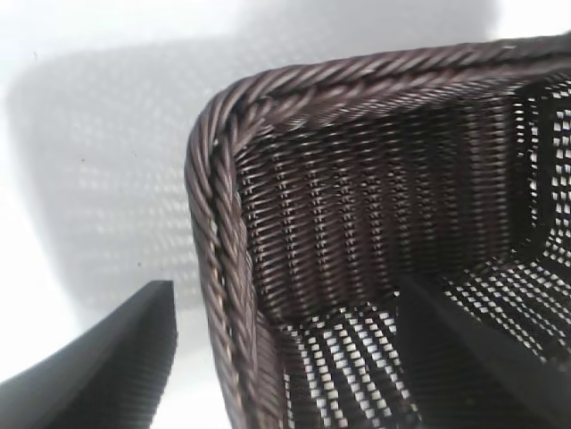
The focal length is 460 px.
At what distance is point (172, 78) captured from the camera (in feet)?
0.808

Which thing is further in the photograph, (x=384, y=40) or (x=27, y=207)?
(x=384, y=40)

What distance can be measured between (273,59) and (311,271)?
0.421 feet

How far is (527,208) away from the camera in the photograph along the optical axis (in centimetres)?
32.8

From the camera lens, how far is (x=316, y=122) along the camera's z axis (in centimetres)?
26.3

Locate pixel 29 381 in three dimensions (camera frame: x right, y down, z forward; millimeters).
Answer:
(-38, 26, 68)

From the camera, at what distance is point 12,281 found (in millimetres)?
241

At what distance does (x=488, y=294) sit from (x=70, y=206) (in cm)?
25.8

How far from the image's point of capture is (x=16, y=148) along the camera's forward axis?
0.749 ft

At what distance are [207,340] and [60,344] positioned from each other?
8.1cm

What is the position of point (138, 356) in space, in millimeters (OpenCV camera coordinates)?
(-27, 27, 82)

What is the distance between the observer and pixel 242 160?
25.5cm

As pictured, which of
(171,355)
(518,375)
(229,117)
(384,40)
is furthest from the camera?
(384,40)

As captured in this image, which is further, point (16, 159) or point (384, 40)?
point (384, 40)

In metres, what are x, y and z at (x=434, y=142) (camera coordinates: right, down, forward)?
(0.092, -0.038, 0.295)

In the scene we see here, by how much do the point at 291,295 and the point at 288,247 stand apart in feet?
0.107

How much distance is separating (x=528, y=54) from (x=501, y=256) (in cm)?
17.9

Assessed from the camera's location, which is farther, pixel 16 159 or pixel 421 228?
pixel 421 228

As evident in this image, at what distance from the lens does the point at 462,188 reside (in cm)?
30.9

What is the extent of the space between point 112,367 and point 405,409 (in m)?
0.197

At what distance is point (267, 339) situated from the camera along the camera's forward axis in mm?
273

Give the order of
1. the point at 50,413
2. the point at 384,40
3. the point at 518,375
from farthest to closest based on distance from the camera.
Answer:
the point at 384,40
the point at 518,375
the point at 50,413

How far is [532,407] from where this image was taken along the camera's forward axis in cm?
7.1
